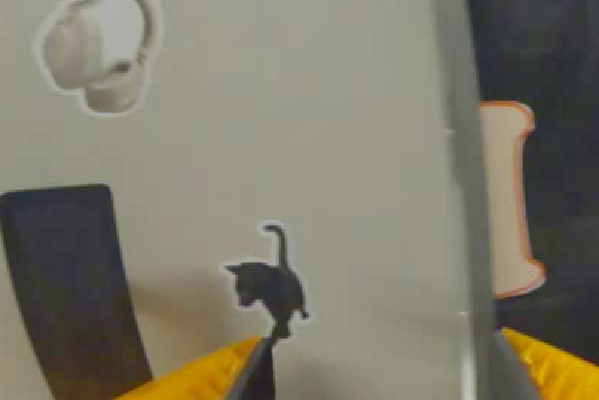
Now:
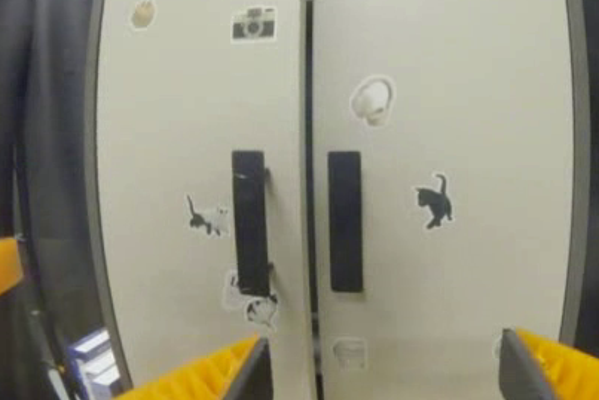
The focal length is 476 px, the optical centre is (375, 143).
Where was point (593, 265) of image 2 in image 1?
[571, 290]
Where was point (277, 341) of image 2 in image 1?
out of view
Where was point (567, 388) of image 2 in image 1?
on the gripper
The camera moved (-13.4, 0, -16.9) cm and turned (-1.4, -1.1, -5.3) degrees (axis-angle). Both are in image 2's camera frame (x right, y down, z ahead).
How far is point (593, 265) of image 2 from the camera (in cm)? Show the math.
In image 1: (571, 290)
Lens distortion: too large to triangulate
Estimated depth ≈ 84.2 cm
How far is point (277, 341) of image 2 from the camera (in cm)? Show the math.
In image 1: out of view, so can't triangulate
Estimated depth ≈ 41.6 cm
